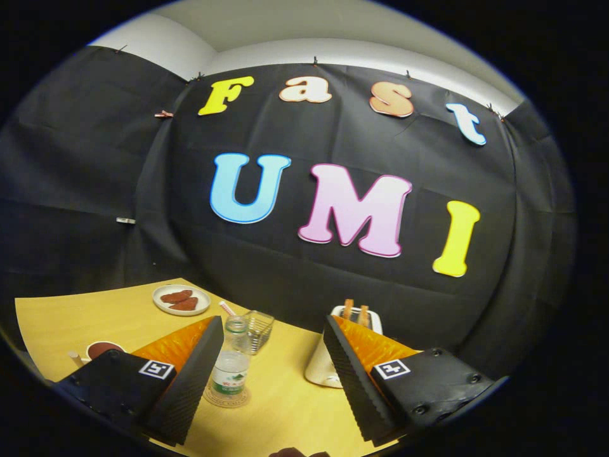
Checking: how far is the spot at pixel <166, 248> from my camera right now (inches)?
Approx. 33.1 inches
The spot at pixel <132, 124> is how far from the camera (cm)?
Approx. 68.9 centimetres
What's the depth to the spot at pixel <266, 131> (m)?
Approx. 0.737 metres
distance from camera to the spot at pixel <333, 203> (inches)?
Approx. 25.7 inches
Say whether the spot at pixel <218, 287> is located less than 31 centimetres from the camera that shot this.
No
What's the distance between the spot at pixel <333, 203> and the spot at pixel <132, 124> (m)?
Approx. 1.155 metres
